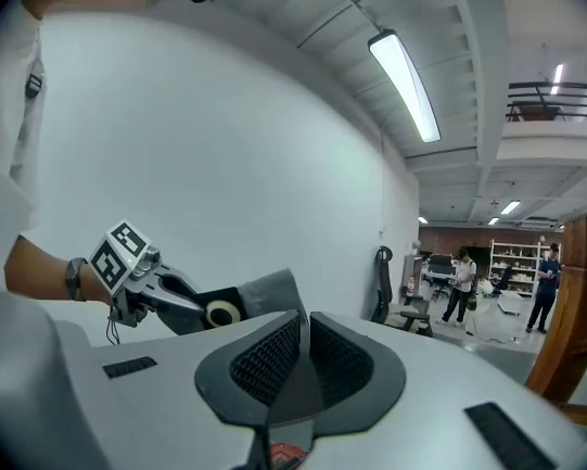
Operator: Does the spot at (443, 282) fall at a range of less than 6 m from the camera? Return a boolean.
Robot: True
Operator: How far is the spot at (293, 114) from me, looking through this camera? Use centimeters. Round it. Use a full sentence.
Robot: The camera sees the spot at (293, 114) at a depth of 84 cm.
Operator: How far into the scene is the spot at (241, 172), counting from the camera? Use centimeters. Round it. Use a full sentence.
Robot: From the viewpoint of this photo, the spot at (241, 172) is 71 cm away.
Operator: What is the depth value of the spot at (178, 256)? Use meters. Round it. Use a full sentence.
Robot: The spot at (178, 256) has a depth from the camera of 0.58 m.
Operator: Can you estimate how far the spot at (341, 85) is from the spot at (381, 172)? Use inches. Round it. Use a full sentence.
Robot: The spot at (341, 85) lies at a distance from the spot at (381, 172) of about 38 in.
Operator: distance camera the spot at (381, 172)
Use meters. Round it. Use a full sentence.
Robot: In this image, the depth of the spot at (381, 172) is roughly 1.54 m.
